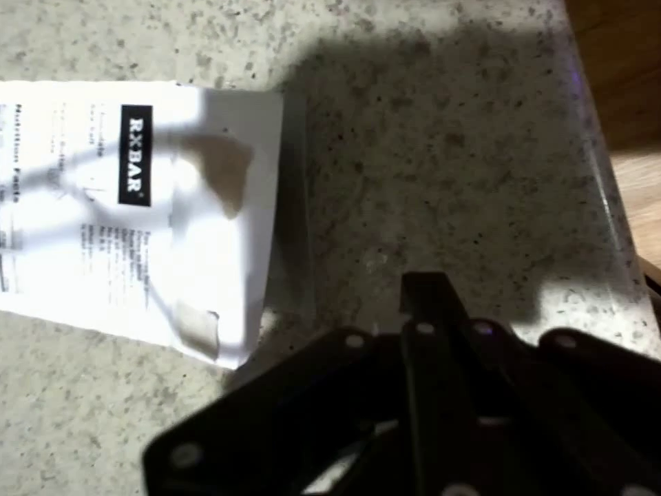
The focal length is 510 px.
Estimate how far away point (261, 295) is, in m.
0.22
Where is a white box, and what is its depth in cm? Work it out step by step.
Pixel: (93, 207)
Edges: (63, 322), (88, 82)
Size in the image = √((88 − 63)² + (322 − 82)²) = 241 px
Actual size ≈ 12.1 cm
Depth = focal length × actual size / size in the image = 510 × 12.1 / 241 = 25.6 cm
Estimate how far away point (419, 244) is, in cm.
25.3
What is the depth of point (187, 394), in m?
0.32
